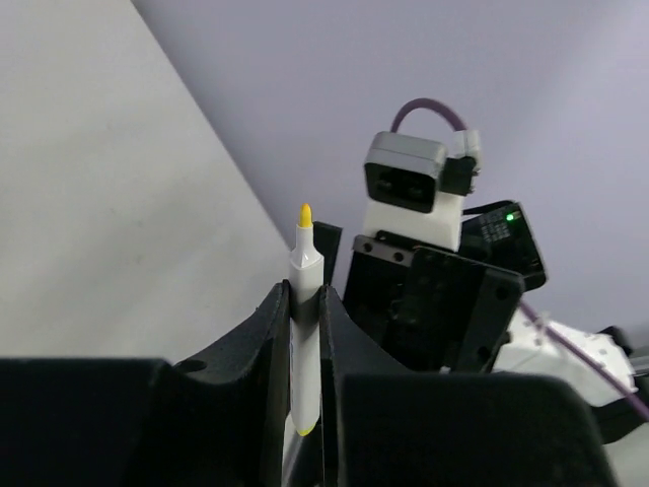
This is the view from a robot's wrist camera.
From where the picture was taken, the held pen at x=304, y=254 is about 14 centimeters away.
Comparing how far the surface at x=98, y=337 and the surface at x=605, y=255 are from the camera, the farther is the surface at x=605, y=255.
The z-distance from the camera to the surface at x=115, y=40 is 57 centimeters.
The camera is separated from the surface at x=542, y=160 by 64 centimeters.
